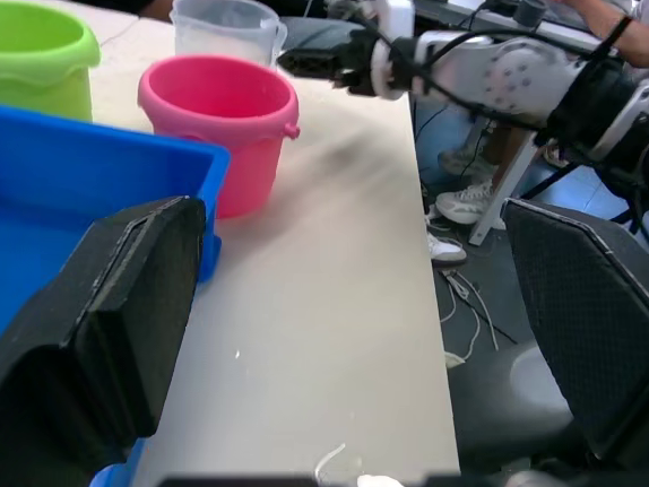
Operator: In the actual world, the surface at column 271, row 199 is how far from the surface at column 577, row 77? Answer in centimetres. Return JSON.
Robot: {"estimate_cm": 25.4}
Operator: In the actual world, the surface at column 144, row 258 is how far from the surface at column 175, row 224? Answer in centimetres. Return JSON.
Robot: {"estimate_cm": 1.5}
Operator: In the actual world, the surface at column 312, row 70 is how far from the surface at column 330, row 238? Answer in centimetres. Return JSON.
Robot: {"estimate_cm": 19.2}
